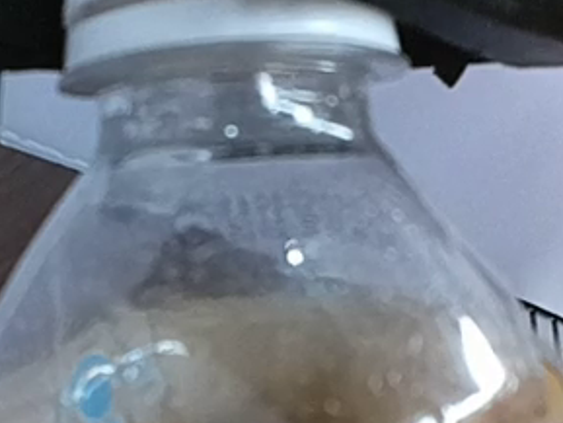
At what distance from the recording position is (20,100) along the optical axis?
0.81 meters

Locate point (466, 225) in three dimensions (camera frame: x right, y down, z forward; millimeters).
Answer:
(210, 12, 727)

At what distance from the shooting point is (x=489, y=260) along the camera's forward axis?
0.73m

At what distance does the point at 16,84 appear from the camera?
80.1 cm

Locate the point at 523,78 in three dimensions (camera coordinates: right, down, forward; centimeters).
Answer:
(24.8, -14.3, 64.5)

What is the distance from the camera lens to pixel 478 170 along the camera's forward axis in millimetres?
698

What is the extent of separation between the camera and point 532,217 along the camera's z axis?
0.70 meters

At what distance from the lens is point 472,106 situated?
672 millimetres

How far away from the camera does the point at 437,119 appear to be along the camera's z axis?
0.69 metres

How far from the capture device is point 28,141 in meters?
0.82

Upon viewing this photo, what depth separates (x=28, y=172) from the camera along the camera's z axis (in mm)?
728
